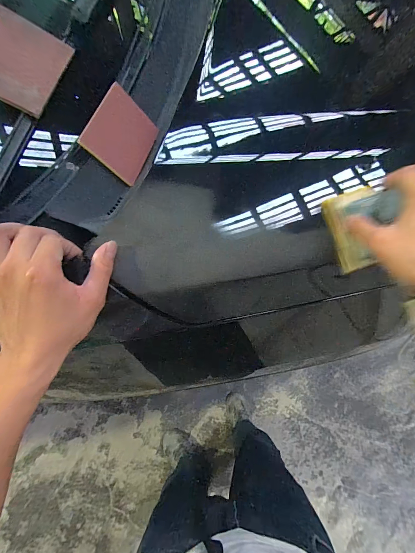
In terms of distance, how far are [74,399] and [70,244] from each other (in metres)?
1.181

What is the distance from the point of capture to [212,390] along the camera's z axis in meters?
1.323

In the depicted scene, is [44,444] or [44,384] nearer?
[44,384]

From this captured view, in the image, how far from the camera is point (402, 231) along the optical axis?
274 millimetres

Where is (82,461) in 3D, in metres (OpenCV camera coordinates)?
(-0.532, 0.790, 1.176)

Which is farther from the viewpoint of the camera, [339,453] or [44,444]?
[339,453]

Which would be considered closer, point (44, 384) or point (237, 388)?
point (44, 384)

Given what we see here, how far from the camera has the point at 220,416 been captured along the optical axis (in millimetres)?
1302

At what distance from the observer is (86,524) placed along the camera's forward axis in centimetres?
111.0

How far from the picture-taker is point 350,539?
1.195 meters

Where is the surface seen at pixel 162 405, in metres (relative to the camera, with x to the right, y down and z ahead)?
(-0.208, 0.602, 1.289)

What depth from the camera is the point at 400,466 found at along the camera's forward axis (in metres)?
1.329

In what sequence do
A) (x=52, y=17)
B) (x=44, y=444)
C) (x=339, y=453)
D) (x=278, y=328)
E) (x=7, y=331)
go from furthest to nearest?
(x=339, y=453), (x=44, y=444), (x=278, y=328), (x=52, y=17), (x=7, y=331)

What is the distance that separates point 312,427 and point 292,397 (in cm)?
16.1

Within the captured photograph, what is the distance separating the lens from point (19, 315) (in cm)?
23.7

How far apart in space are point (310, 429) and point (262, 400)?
268mm

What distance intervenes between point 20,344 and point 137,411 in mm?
1183

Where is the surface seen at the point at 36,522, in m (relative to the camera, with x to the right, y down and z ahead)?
(-0.676, 0.972, 1.089)

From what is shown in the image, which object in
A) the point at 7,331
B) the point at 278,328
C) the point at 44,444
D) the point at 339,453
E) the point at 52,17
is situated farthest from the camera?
the point at 339,453

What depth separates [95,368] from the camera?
1.242 m

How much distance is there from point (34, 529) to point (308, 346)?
1.279 meters

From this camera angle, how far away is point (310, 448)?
51.32 inches

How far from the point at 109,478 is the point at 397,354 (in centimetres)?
154.3
